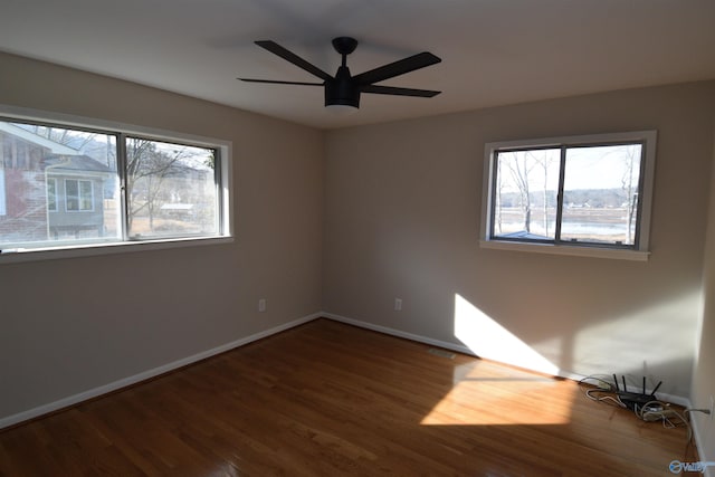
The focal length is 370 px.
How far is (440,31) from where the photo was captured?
1923mm

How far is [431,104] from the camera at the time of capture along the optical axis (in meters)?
3.29

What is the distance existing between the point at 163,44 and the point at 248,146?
156cm

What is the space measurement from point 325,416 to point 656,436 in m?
2.15

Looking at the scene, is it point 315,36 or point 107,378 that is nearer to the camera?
point 315,36

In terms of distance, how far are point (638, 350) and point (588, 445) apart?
3.39ft

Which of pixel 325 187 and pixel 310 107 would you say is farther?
pixel 325 187

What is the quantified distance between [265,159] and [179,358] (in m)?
2.05

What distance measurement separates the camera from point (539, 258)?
322 cm

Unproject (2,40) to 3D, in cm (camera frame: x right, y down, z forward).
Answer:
(-200, -111, 209)

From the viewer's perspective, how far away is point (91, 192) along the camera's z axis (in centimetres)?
271

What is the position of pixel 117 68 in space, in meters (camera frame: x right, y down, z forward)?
(-1.63, -1.16, 2.52)

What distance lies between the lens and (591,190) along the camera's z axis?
3.04 metres

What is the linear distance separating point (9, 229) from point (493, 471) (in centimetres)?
329

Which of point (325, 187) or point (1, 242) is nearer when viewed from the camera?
point (1, 242)

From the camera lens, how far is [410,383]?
120 inches

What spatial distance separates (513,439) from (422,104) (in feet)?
8.74

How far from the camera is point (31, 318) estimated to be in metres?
2.42

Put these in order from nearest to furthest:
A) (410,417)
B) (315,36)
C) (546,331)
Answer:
(315,36) < (410,417) < (546,331)

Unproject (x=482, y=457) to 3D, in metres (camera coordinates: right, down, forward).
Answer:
(0.73, 1.28, 2.16)

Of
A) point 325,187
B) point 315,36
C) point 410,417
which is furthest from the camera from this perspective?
point 325,187

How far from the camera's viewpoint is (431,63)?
1652mm

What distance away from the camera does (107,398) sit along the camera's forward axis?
107 inches
